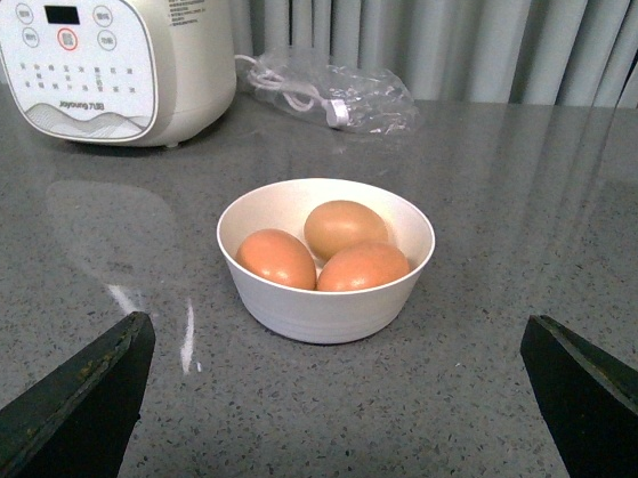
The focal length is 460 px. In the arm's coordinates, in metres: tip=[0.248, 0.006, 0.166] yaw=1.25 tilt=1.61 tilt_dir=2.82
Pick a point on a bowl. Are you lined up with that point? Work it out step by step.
Bowl: at (311, 316)
Going straight down, the gripper lands: below the picture
Offset right in the picture ≈ -0.002 m
Offset up in the picture ≈ 0.092 m
Picture right, in the arm's axes = (cos(yaw), sin(yaw)) = (cos(1.25), sin(1.25)) = (0.315, 0.949)
Picture up, in the arm's axes = (-sin(yaw), cos(yaw)) = (-0.949, 0.315)
Move = offset right × picture right + offset up × picture up = -0.002 × (0.315, 0.949) + 0.092 × (-0.949, 0.315) = (-0.088, 0.027) m
New position = tip + move = (0.248, 0.006) + (-0.088, 0.027) = (0.160, 0.033) m
Distance to move = √((-0.088)² + 0.027²) = 0.092 m
Lined up (within 0.02 m)? 0.092 ≥ 0.02, so no
